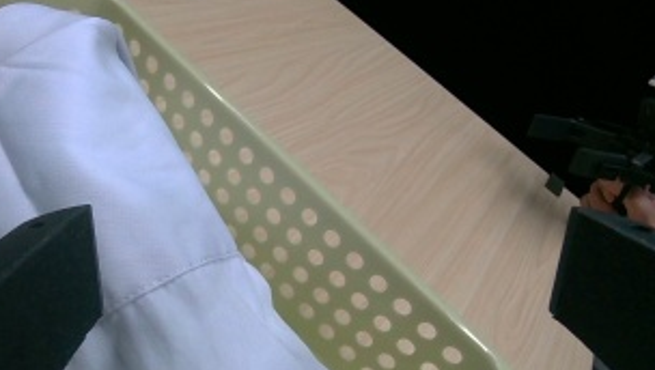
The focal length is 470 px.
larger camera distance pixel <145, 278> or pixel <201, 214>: Pixel <201, 214>.
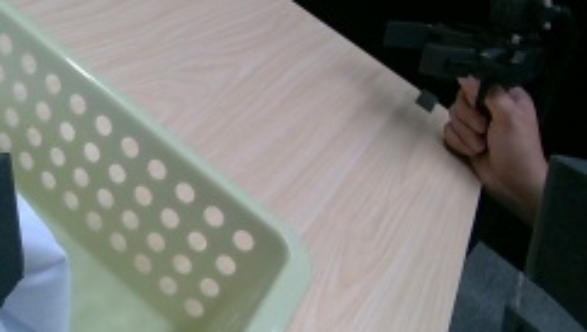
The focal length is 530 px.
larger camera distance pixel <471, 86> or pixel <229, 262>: Pixel <471, 86>.
